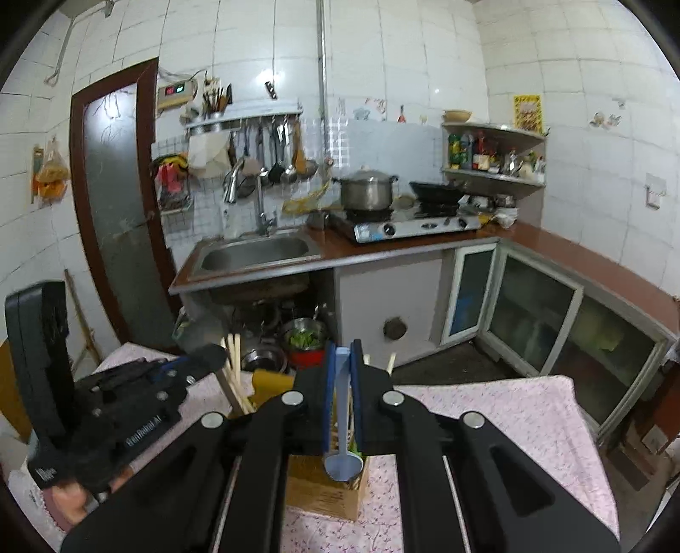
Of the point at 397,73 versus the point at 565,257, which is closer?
the point at 565,257

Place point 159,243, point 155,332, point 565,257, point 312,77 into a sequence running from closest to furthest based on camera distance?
1. point 565,257
2. point 312,77
3. point 159,243
4. point 155,332

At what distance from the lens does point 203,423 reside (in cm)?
6.4

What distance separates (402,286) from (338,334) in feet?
1.17

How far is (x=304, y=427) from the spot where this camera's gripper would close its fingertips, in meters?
0.06

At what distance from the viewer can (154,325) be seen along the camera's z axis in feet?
4.44

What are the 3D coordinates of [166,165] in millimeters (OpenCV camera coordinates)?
(-870, -567, 1003)

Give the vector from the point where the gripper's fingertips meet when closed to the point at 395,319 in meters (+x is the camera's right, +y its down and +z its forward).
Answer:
(0.259, 0.156, 1.103)

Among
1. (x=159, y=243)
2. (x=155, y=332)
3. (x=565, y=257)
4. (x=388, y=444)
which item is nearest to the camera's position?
(x=388, y=444)

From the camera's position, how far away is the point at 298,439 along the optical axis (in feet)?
0.22

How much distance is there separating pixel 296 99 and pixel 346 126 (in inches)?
12.36

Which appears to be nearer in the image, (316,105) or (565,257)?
(565,257)

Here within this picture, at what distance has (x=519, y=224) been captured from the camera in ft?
4.71

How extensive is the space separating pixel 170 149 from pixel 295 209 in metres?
0.77

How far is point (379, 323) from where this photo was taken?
3.962ft

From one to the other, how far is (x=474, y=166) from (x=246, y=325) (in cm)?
165.7

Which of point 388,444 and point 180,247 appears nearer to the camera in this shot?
point 388,444

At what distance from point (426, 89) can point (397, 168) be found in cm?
61.0

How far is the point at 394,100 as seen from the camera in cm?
127.4

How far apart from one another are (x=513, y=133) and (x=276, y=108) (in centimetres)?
139.9

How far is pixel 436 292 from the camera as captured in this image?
126.3cm

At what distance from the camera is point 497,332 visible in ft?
4.28

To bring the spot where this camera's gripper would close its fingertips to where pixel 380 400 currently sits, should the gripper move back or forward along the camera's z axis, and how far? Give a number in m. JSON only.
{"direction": "back", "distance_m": 0.048}

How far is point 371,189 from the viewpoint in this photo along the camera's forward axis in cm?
105.4

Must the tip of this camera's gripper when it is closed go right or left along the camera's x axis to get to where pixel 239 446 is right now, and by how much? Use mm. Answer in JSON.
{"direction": "left", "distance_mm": 33}

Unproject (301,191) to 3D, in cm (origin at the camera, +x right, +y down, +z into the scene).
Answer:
(-20.9, -46.5, 131.8)

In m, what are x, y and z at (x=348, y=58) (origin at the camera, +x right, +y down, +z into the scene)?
(0.042, -1.243, 1.085)
